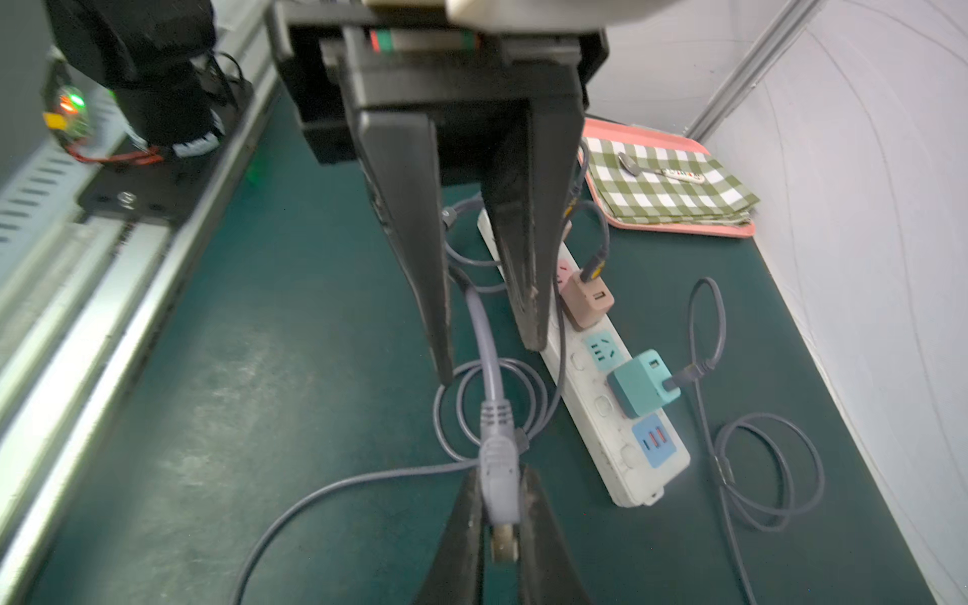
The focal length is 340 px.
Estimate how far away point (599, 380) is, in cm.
31.8
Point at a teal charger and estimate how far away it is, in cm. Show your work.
Position in the image: (637, 379)
Edges: (618, 400), (668, 370)
Apparent size = √((668 - 618)² + (400 - 370)²) = 58 px
Actual size ≈ 4.8 cm
Depth = focal length · actual size / apparent size = 340 · 4.8 / 58 = 28.1 cm
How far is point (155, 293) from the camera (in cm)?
26.4
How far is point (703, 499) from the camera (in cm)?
33.0
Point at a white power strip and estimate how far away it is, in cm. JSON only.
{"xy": [637, 448], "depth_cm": 29.9}
